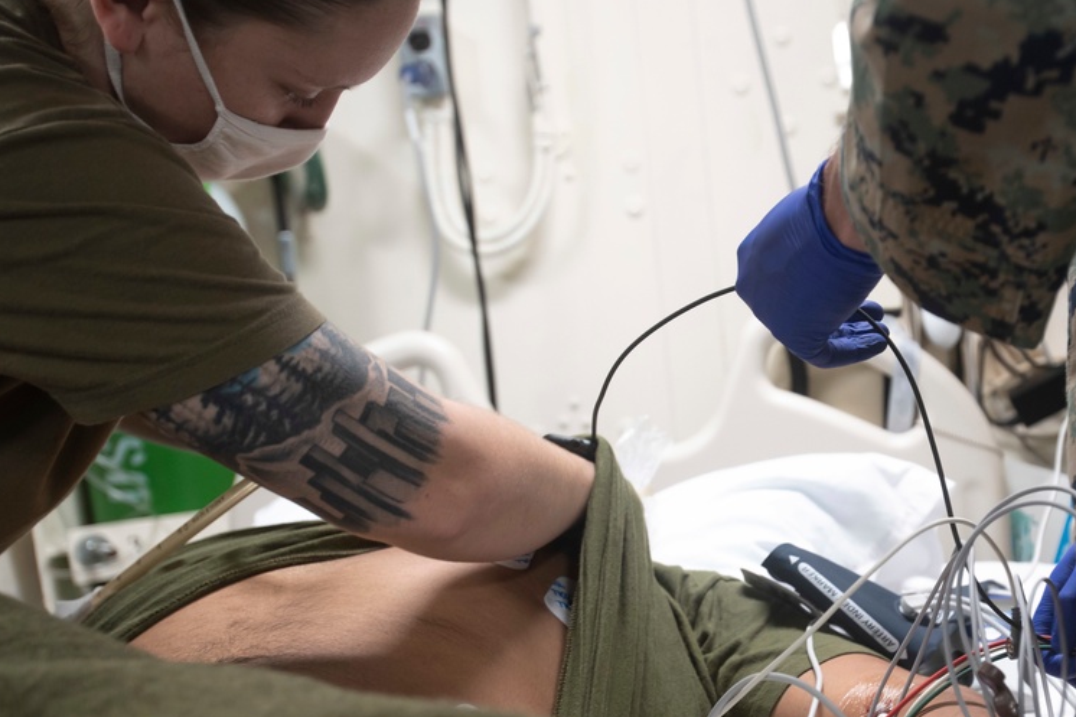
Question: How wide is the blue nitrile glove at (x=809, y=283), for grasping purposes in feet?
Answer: 0.3 feet.

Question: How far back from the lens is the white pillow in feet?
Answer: 4.8 feet.

